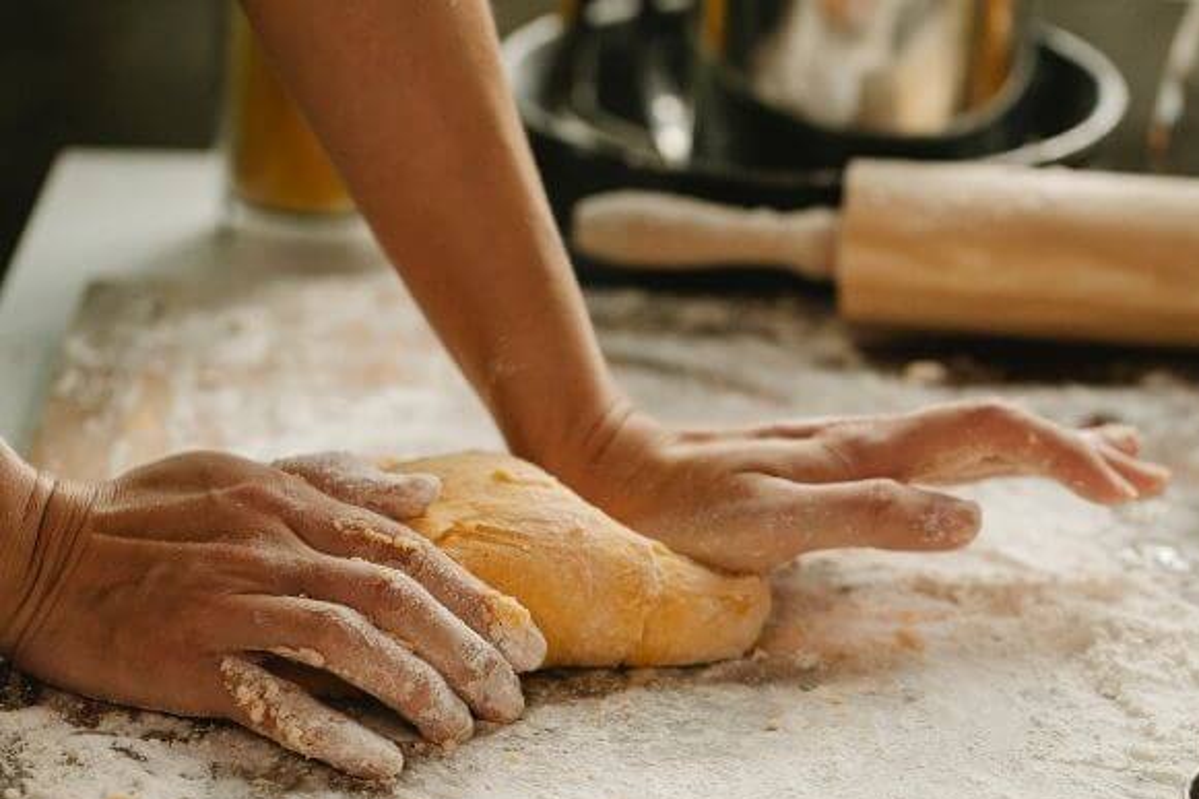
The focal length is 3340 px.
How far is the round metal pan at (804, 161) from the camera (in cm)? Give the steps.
Endpoints: (522, 118), (1122, 75)
Actual span: about 23.6 cm
Span in the image = sqrt((1122 - 522)^2 + (118 - 75)^2) = 602 px
Distance = focal length * actual span / span in the image = 3340 * 23.6 / 602 = 130.9 cm
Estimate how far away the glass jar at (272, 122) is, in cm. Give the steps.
Endpoints: (231, 8), (354, 213)
Actual span: about 9.1 cm
Span in the image = sqrt((354 - 231)^2 + (213 - 8)^2) = 239 px
Distance = focal length * actual span / span in the image = 3340 * 9.1 / 239 = 127.2 cm
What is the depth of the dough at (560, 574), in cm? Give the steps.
Endpoints: (395, 463), (755, 642)
Actual span: about 11.5 cm
Span in the image = sqrt((755 - 395)^2 + (642 - 463)^2) = 402 px
Distance = focal length * actual span / span in the image = 3340 * 11.5 / 402 = 95.5 cm
